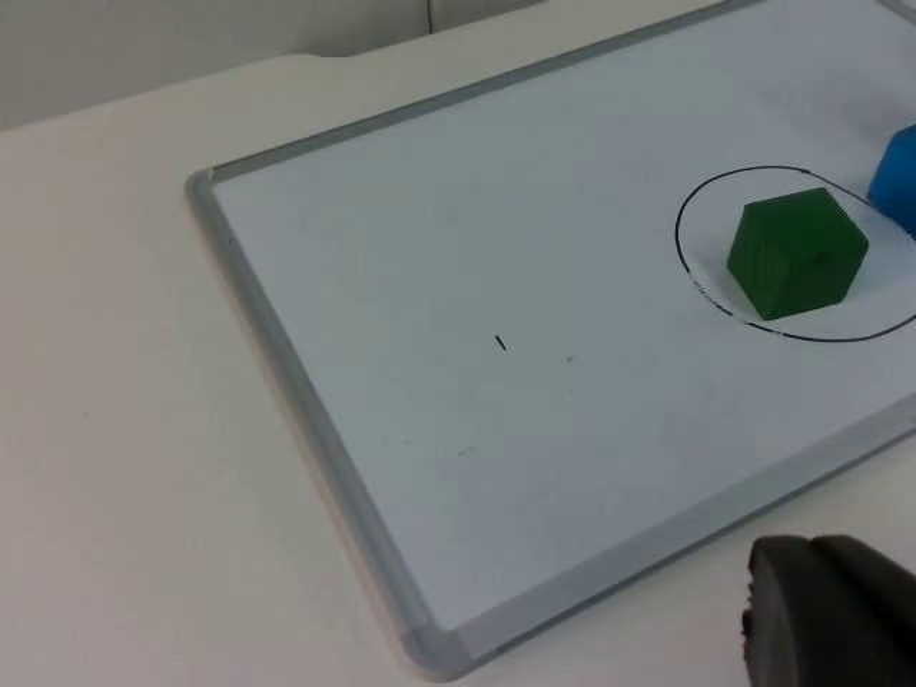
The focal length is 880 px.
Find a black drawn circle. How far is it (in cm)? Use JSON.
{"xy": [677, 236], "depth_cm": 56.1}
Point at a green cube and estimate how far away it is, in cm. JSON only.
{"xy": [796, 256], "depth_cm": 47.8}
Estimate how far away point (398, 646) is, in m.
0.394
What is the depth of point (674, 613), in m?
0.401
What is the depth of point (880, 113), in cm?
63.9
